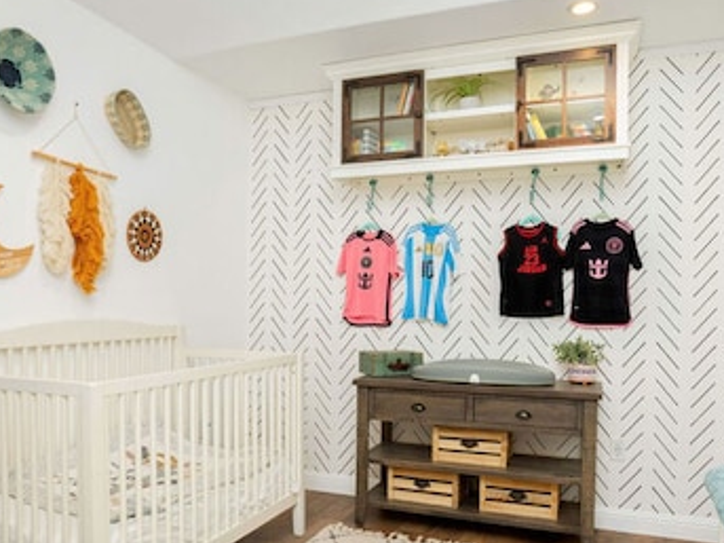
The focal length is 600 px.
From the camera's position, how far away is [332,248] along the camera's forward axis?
3.58 m

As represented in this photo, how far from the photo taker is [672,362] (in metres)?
2.95

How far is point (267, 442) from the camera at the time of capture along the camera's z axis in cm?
257

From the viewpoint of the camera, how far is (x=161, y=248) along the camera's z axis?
10.1 feet

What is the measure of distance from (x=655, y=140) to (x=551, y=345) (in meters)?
1.11

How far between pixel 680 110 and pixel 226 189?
243cm

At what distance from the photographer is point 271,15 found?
2842mm

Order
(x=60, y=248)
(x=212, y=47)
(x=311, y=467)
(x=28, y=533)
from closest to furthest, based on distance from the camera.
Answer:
(x=28, y=533) < (x=60, y=248) < (x=212, y=47) < (x=311, y=467)

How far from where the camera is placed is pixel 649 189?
303cm

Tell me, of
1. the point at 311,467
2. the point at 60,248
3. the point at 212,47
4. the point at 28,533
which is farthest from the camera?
the point at 311,467

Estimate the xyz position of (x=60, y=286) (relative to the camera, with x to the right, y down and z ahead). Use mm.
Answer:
(-1263, 68, 2486)

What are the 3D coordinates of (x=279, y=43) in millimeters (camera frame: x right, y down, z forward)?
(-392, -1057, 2914)

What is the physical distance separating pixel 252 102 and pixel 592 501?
2935 mm

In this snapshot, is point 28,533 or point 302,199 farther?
point 302,199

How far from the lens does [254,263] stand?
3.77 metres

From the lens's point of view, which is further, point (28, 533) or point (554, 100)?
point (554, 100)

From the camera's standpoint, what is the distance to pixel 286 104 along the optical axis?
375cm

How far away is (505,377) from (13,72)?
7.86ft

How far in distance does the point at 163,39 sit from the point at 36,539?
2.32 m

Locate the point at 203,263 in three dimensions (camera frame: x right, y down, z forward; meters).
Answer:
(-0.90, -0.04, 3.39)

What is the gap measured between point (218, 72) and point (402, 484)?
2.39 meters

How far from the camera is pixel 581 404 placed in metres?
2.63

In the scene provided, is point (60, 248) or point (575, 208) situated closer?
point (60, 248)
